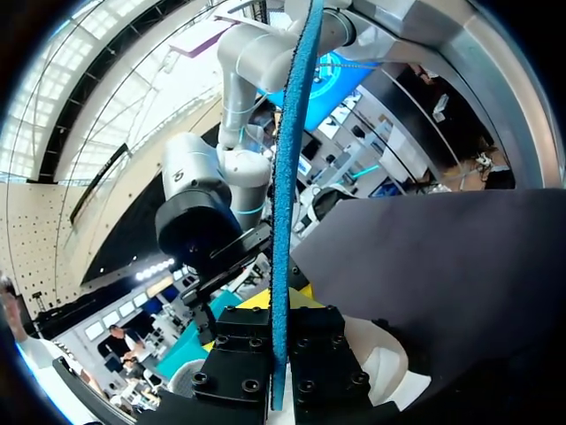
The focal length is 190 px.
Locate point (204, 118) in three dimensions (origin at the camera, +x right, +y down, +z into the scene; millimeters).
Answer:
(-2323, -2994, 4776)

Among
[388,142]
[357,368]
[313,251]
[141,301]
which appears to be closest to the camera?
[357,368]

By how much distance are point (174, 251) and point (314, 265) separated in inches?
19.77

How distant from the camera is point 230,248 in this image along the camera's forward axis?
18.2 cm

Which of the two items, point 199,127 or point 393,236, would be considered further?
point 199,127

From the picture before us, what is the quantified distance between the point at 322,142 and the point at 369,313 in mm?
5198

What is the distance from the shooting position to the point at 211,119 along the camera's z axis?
4.874 meters

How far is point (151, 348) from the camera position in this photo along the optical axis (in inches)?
142.96

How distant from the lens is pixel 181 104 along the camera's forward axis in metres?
4.325

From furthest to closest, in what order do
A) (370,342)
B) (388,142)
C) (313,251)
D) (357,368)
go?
(388,142), (313,251), (370,342), (357,368)

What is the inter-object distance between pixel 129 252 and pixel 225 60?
690.5cm

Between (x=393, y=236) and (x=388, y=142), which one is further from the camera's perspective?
(x=388, y=142)

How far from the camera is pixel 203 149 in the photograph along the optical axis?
0.902 ft

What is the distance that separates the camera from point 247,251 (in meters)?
0.177

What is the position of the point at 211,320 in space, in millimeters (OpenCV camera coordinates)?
(-71, 107, 162)

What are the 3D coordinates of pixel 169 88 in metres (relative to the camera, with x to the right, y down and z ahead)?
(-3.187, -3.666, 3.664)

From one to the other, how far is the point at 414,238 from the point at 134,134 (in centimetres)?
671.0

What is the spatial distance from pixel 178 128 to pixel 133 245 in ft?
13.455

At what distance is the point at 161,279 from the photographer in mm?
5009

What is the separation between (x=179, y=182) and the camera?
8.23 inches

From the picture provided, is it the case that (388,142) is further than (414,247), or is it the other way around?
(388,142)

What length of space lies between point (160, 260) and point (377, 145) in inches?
257.66

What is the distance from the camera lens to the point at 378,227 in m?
0.409
